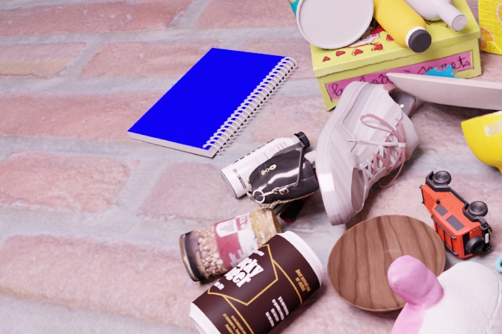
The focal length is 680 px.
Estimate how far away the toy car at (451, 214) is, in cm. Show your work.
Edge pixels: (439, 170), (477, 254)
Real span ~ 9.6 cm
Span in the image = sqrt((477 - 439)**2 + (254 - 170)**2) = 92 px
Depth = focal length * real span / span in the image = 680 * 9.6 / 92 = 71.0 cm
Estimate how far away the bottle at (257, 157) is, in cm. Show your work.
Edge pixels: (228, 184), (307, 136)
Real span ~ 11.5 cm
Span in the image = sqrt((307 - 228)**2 + (184 - 136)**2) = 92 px
Depth = focal length * real span / span in the image = 680 * 11.5 / 92 = 85.0 cm
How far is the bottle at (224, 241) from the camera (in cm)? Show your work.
Edge pixels: (182, 260), (280, 228)
Real span ~ 11.4 cm
Span in the image = sqrt((280 - 182)**2 + (260 - 228)**2) = 103 px
Depth = focal length * real span / span in the image = 680 * 11.4 / 103 = 75.3 cm
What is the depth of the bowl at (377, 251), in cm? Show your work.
Edge pixels: (327, 263), (445, 263)
Real span ~ 11.9 cm
Span in the image = 445 - 327 = 118 px
Depth = focal length * real span / span in the image = 680 * 11.9 / 118 = 68.6 cm
